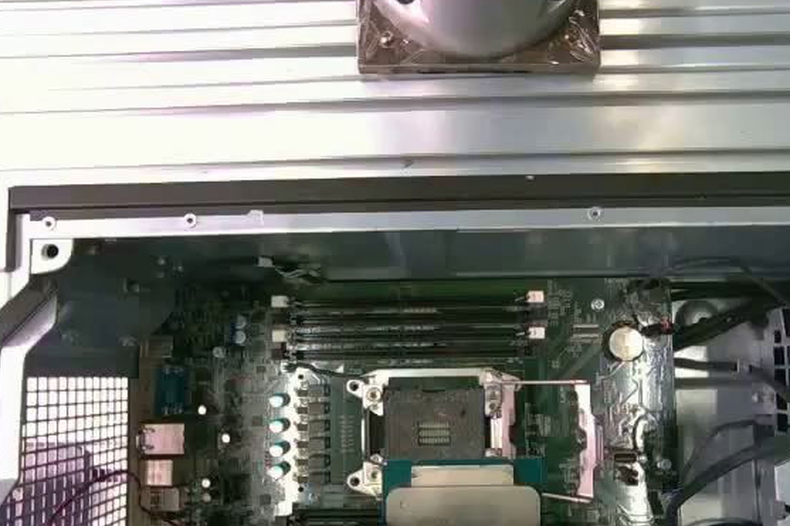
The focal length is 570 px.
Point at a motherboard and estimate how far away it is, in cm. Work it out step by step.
Pixel: (287, 386)
Edges: (141, 431), (674, 438)
Size in the image = √((674 - 141)² + (438 - 431)²) = 533 px
Real size ≈ 30.2 cm
Depth = focal length · real size / size in the image = 570 · 30.2 / 533 = 32.3 cm
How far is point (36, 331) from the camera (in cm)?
20.7
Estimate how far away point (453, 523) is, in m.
0.156
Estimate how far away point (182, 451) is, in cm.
30.6
